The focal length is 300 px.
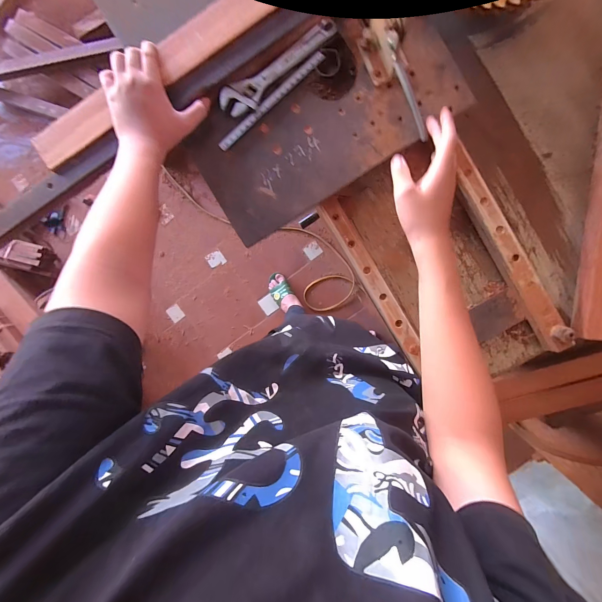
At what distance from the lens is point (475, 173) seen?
1.500 ft

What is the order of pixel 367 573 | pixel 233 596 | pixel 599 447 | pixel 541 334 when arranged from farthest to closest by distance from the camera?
1. pixel 599 447
2. pixel 541 334
3. pixel 367 573
4. pixel 233 596

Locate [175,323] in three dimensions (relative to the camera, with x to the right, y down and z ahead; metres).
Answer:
(-0.568, 0.101, 1.339)

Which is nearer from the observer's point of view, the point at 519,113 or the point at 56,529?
the point at 56,529

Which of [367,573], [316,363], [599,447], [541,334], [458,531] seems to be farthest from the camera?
[599,447]

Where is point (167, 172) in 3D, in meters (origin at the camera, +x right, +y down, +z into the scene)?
(-0.588, -0.568, 1.309)

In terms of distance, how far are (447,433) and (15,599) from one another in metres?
0.34

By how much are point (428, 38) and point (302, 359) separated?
0.49m

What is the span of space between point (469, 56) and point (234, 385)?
2.020 feet

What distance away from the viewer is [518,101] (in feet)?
1.57

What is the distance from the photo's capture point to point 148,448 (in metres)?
0.20

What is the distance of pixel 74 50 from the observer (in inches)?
52.05

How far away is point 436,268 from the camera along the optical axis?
0.35 metres

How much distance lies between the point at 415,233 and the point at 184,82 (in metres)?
0.39

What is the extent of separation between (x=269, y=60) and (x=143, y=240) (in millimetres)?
342

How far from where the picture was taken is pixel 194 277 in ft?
4.41

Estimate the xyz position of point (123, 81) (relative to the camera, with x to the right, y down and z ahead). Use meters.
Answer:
(-0.239, -0.296, 0.399)

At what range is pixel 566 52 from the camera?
0.47 m

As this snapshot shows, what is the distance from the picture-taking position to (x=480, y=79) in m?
0.48

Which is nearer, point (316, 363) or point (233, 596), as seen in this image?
point (233, 596)

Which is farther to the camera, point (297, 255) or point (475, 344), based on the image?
point (297, 255)

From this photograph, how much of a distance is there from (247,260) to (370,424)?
1.13 metres

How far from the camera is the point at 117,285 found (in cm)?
26.5
